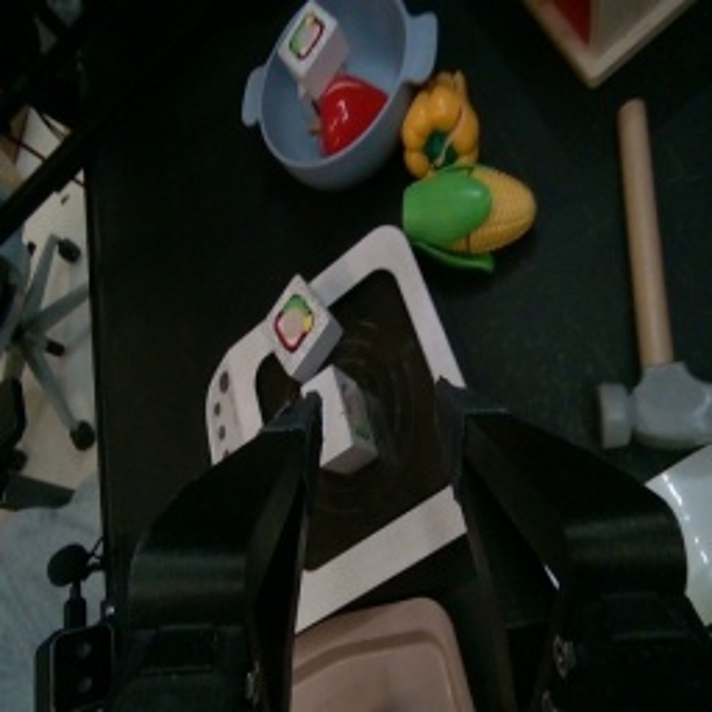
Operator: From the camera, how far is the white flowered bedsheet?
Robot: The camera can't see the white flowered bedsheet from here.
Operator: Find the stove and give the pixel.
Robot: <248, 407>
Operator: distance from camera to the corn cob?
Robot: 254 mm.
